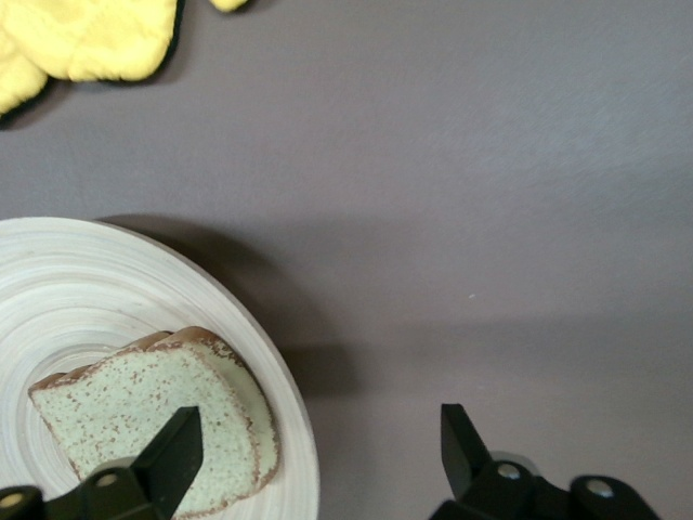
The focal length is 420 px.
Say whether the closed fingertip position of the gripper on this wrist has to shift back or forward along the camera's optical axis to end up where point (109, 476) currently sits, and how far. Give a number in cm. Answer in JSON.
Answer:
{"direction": "back", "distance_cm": 5.8}

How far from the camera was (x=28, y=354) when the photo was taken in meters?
0.263

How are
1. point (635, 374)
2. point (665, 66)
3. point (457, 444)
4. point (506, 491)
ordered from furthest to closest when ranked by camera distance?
point (635, 374), point (665, 66), point (457, 444), point (506, 491)

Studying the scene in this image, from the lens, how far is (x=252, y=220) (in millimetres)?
252

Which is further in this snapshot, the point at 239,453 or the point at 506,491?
the point at 239,453

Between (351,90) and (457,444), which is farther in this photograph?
(351,90)

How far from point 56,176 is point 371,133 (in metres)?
0.201

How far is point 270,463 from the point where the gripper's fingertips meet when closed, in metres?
0.092

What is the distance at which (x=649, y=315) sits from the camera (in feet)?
0.759

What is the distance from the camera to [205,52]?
241 mm

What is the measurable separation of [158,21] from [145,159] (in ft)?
0.254

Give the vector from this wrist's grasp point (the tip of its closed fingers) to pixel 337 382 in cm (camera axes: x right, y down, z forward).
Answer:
(0.3, 1.6, 9.7)

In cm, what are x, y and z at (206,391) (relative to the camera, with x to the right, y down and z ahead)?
(-7.6, 6.9, 22.3)

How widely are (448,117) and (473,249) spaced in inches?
2.93

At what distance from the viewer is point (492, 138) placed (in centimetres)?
22.8

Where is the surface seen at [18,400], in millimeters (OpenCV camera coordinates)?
(-218, 91, 274)

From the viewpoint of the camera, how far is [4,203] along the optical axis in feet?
0.888

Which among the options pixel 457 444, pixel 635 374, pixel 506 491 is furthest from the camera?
pixel 635 374

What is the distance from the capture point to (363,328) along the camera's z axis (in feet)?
0.830

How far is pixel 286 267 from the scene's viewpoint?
253 mm

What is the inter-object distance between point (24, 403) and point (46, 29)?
23.1 cm

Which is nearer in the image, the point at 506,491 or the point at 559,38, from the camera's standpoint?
the point at 506,491

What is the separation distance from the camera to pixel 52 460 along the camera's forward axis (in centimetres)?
27.9

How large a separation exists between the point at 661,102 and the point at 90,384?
1.137 feet

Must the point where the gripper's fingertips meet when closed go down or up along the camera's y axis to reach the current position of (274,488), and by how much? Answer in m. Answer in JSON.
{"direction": "down", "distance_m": 0.073}

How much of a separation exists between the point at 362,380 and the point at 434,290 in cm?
7.2

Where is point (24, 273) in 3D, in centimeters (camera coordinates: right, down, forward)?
(-18.8, 0.7, 24.0)
